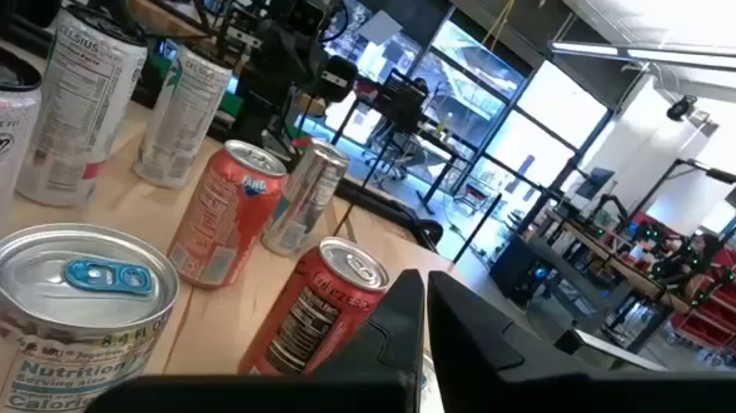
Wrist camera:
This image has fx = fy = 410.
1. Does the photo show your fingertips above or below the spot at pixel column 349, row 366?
above
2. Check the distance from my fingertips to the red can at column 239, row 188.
about 25.3 centimeters
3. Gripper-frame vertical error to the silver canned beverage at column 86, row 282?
2.4 centimeters down
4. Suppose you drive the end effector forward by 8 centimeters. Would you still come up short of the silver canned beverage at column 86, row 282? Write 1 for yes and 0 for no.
0
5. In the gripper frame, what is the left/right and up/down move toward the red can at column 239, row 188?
13.3 centimeters to the left, 3.2 centimeters down
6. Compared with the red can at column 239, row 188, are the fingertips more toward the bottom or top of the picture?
bottom
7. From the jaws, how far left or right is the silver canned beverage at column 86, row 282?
13.5 centimeters to the left
